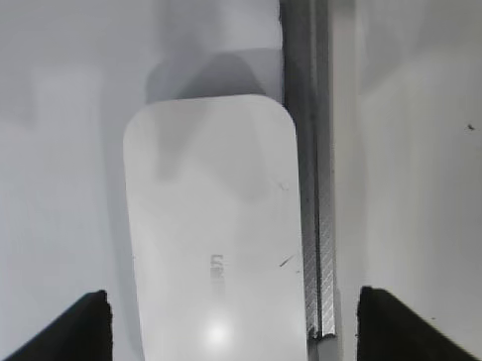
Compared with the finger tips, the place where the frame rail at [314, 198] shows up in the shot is higher.
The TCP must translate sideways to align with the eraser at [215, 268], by 0.5 cm left.
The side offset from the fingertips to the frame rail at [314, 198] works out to 3.7 cm right.
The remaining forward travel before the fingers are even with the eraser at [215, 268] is 5.4 cm.
